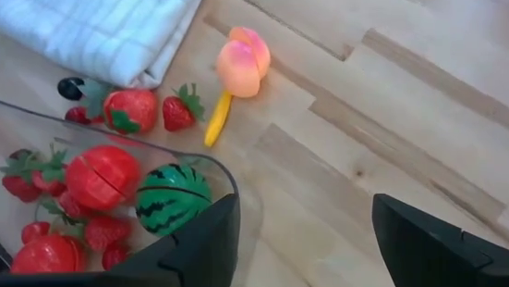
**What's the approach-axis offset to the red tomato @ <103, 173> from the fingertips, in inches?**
5.1 inches in the pointing direction.

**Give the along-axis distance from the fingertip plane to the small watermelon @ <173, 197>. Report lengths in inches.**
Approx. 4.2 inches.

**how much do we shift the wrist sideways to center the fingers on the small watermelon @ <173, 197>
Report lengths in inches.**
My estimate is 3.8 inches to the left.

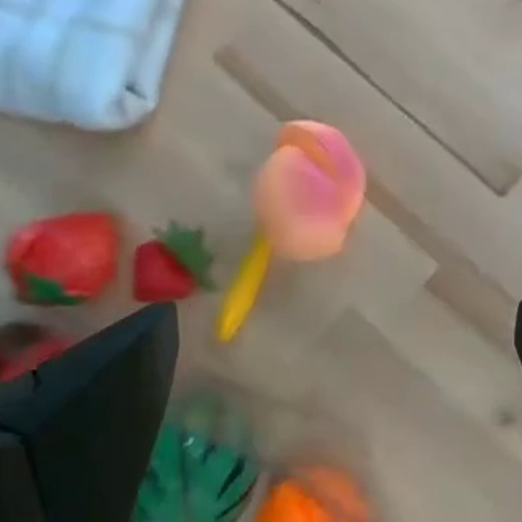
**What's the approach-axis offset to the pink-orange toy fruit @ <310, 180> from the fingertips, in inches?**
4.6 inches in the pointing direction.

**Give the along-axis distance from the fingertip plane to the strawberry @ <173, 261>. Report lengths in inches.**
Approx. 4.9 inches.

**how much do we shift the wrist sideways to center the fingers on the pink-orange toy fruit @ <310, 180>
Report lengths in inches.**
My estimate is 0.5 inches to the left.

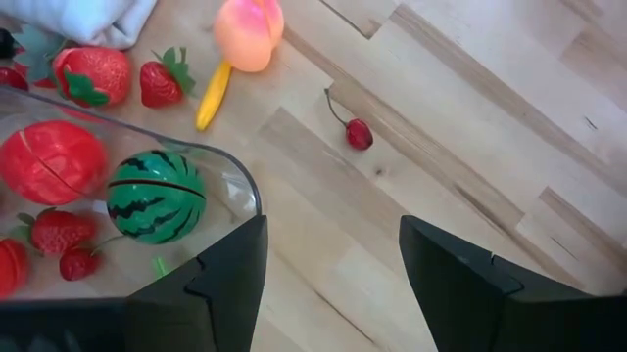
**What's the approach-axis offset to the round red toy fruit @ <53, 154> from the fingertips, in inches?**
3.6 inches in the pointing direction.

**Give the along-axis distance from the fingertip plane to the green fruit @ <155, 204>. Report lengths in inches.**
Approx. 3.0 inches.

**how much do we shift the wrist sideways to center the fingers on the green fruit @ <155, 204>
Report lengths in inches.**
My estimate is 4.1 inches to the left.

